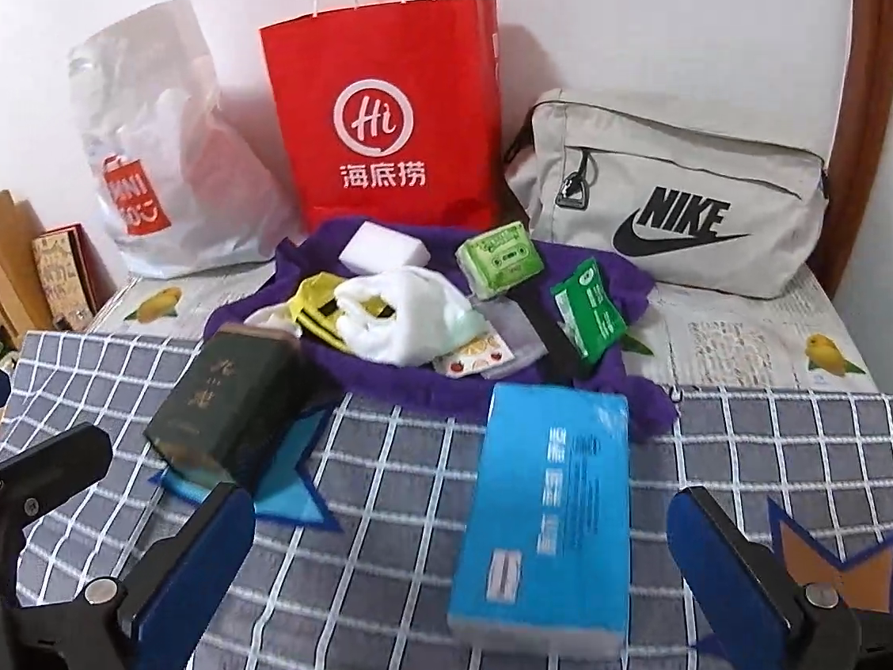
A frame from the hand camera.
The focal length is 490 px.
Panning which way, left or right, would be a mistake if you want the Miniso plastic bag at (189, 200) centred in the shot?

Right

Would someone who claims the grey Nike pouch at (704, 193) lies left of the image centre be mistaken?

Yes

